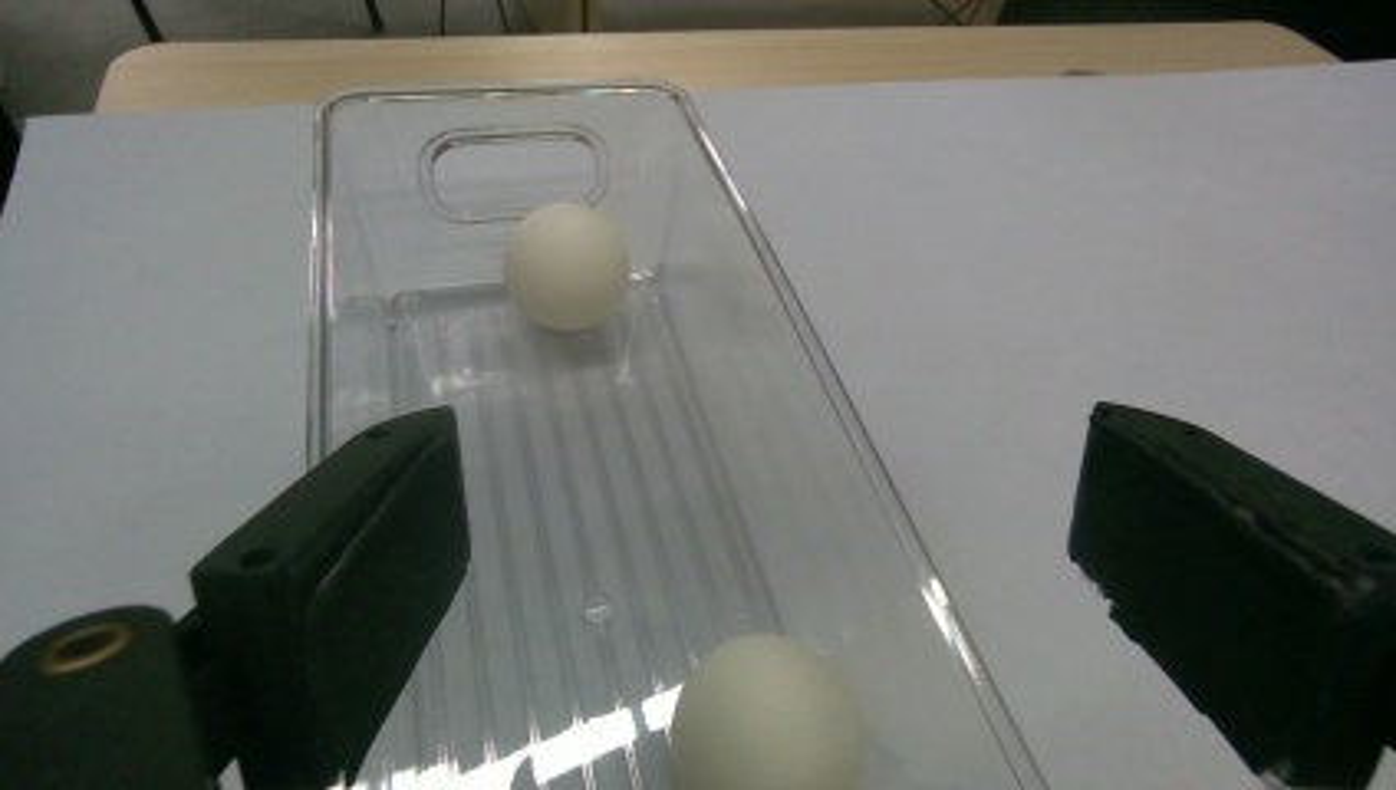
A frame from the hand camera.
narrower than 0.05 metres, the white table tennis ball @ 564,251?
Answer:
yep
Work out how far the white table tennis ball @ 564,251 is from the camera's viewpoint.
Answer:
The white table tennis ball @ 564,251 sits about 21.9 centimetres away.
